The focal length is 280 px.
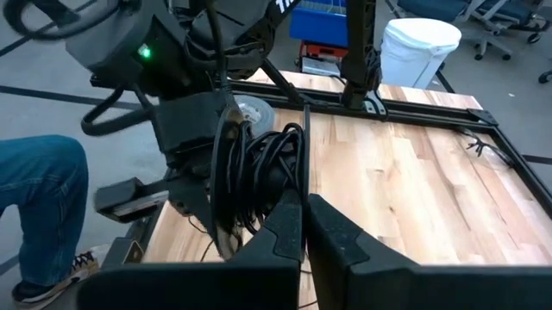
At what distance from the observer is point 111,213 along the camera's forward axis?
23.1cm

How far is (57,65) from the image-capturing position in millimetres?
2037

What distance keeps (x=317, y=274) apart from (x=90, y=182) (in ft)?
5.240

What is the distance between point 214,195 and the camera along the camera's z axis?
108 mm

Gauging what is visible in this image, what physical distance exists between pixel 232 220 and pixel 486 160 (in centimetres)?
71.4

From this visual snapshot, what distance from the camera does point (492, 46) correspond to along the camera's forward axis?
10.678 feet

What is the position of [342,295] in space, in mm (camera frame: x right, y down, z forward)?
(15, 32, 63)

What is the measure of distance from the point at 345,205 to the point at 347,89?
306 mm

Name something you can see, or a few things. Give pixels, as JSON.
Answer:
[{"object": "cord", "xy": [296, 140]}]

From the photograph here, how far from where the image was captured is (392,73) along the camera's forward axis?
1.766 meters

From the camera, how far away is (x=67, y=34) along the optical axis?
0.197 metres

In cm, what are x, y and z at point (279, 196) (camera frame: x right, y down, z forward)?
(0.1, 1.7, 11.8)

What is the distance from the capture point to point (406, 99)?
778 millimetres

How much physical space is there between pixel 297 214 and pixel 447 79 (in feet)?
10.024

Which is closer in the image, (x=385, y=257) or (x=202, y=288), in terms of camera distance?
(x=202, y=288)

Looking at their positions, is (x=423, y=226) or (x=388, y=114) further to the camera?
(x=388, y=114)

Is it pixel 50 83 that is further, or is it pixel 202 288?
pixel 50 83

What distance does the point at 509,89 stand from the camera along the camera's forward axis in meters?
2.574
